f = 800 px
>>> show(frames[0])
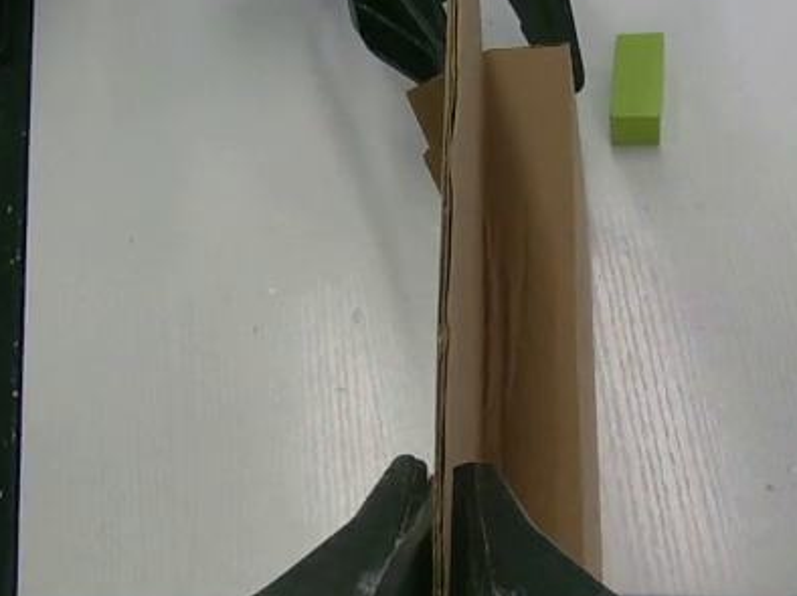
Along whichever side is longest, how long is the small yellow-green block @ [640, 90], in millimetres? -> 56 millimetres
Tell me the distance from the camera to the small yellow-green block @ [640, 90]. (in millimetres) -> 392 millimetres
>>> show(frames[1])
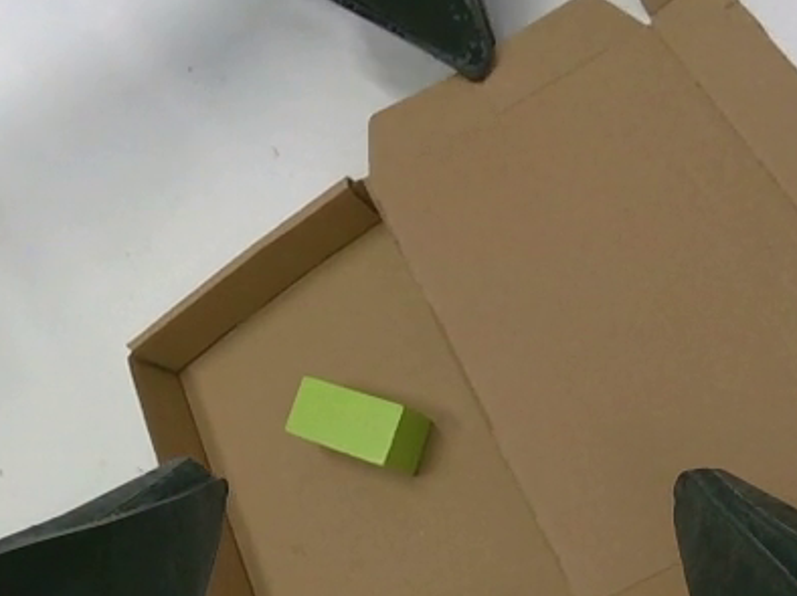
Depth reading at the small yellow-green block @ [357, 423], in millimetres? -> 306 millimetres
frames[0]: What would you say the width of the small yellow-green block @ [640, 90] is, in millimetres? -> 25 millimetres
